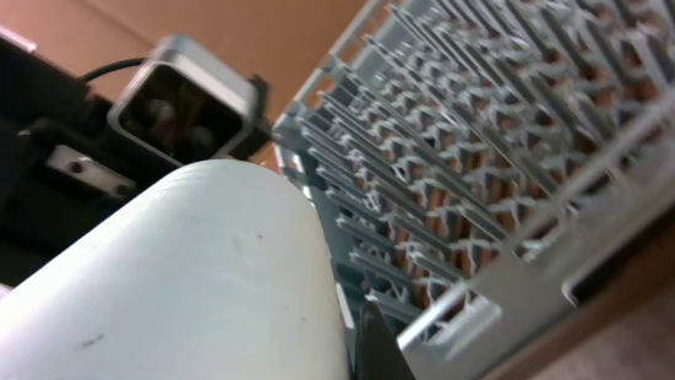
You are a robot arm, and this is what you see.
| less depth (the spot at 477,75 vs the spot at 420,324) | the spot at 420,324 |
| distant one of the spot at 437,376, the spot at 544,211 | the spot at 437,376 |
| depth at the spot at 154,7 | 72.2 centimeters |
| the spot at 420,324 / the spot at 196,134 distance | 19.1 centimeters |
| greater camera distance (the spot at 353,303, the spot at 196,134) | the spot at 353,303 |
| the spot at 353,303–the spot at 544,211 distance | 22.1 centimeters |
